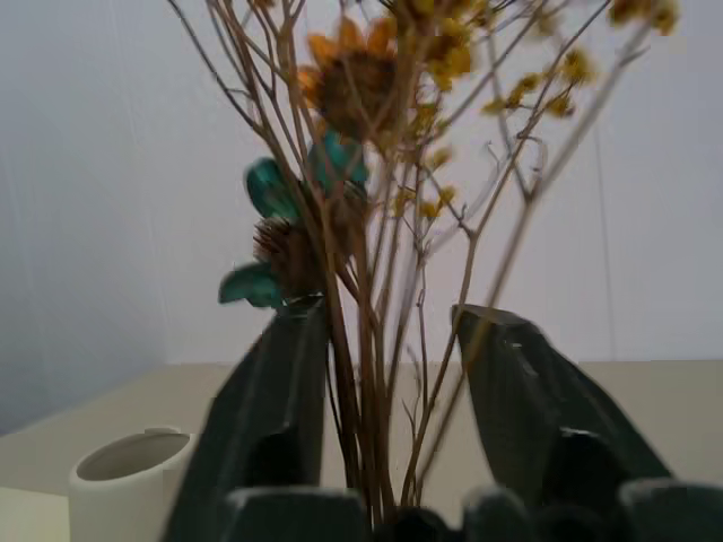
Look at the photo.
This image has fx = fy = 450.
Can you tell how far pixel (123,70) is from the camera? Roughly 786 mm from the viewpoint.
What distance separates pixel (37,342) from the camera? Maybe 942 mm.
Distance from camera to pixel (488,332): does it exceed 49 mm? Yes.
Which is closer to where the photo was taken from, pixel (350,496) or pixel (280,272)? Closer: pixel (350,496)
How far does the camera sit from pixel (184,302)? Somewhere near 815 mm.
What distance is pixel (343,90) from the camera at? It's 103 mm away.
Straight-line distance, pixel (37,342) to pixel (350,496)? Somewhere around 1129 mm.
